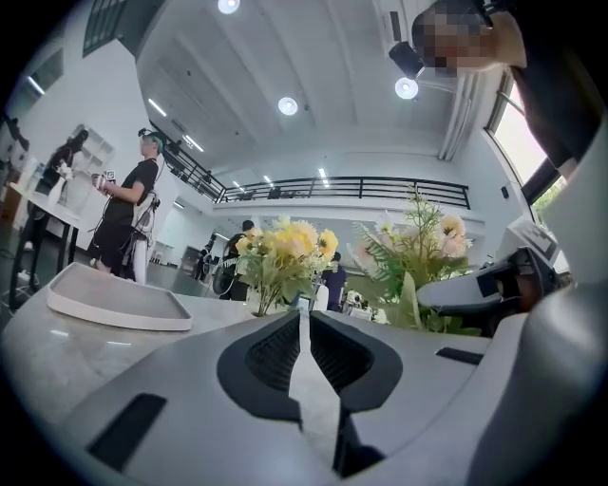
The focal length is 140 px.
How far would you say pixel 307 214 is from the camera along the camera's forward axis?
334.9 cm

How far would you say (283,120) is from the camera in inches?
165.69

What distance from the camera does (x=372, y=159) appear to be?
3.929m

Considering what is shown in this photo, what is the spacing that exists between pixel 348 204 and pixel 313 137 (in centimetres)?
353.3

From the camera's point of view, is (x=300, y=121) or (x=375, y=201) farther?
(x=300, y=121)

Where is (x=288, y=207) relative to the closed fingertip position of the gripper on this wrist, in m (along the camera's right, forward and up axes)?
(-0.451, 3.474, 0.939)

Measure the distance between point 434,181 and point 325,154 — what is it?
3912 millimetres

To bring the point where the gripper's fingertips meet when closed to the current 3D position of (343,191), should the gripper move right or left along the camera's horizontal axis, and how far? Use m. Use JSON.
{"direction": "right", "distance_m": 0.976}

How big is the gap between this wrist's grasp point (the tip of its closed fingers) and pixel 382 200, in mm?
3266

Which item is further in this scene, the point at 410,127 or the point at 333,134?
the point at 333,134

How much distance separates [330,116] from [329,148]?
1173 millimetres

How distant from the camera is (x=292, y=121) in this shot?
4.207 m

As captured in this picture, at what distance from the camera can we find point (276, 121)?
4.288m

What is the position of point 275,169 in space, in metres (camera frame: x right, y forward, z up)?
(-1.352, 6.057, 3.311)

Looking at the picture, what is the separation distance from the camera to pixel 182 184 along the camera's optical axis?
3.561 m

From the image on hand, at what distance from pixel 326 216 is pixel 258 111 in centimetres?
470.5

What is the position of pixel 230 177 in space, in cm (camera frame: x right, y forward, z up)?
(-393.3, 663.4, 340.6)

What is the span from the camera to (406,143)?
11.215ft

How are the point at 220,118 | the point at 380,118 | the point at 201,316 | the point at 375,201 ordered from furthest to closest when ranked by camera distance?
the point at 220,118, the point at 380,118, the point at 375,201, the point at 201,316

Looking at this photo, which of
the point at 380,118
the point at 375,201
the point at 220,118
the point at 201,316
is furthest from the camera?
the point at 220,118

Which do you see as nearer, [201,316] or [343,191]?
[201,316]

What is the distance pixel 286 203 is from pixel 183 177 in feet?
12.410

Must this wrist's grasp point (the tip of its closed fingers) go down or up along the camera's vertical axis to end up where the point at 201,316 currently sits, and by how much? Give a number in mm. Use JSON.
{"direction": "down", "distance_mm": 191}

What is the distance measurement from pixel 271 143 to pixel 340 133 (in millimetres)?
2740

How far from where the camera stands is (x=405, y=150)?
344.9 cm

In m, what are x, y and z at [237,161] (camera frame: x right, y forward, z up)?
(-3.233, 5.881, 3.789)

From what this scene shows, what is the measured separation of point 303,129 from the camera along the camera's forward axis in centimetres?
443.4
